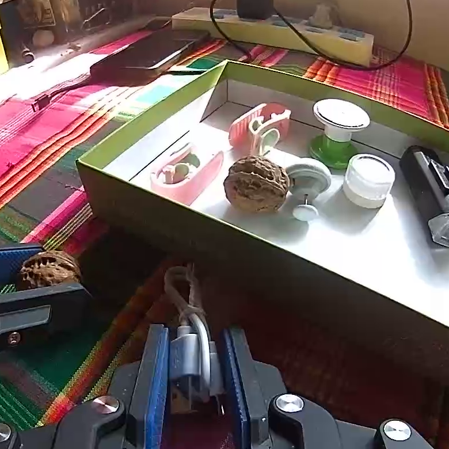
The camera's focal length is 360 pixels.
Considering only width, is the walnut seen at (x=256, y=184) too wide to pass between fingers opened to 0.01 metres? yes
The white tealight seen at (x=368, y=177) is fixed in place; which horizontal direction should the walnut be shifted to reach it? right
